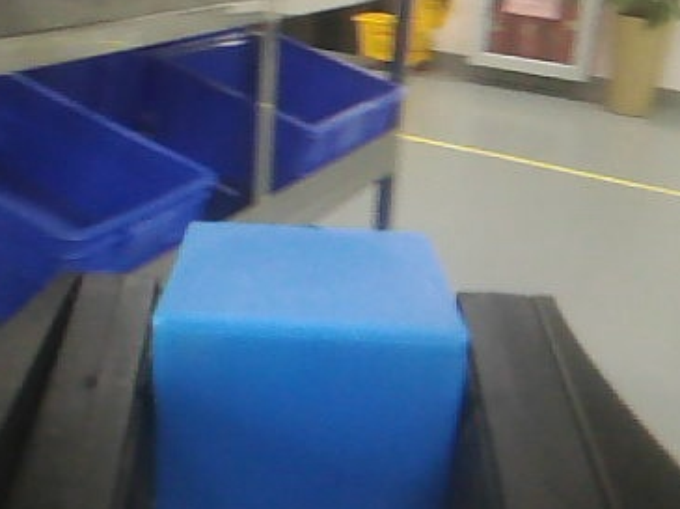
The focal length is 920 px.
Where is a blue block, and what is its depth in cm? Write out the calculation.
Location: (312, 343)
Edge pixels: (157, 406), (456, 419)
Apparent span = sqrt((456 - 157)^2 + (419 - 406)^2) = 299 px
Physical span ≈ 3.2 cm
Depth = focal length * physical span / apparent span = 920 * 3.2 / 299 = 9.8 cm
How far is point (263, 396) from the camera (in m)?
0.10
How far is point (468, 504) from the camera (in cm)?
9.1
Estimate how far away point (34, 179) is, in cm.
143.4
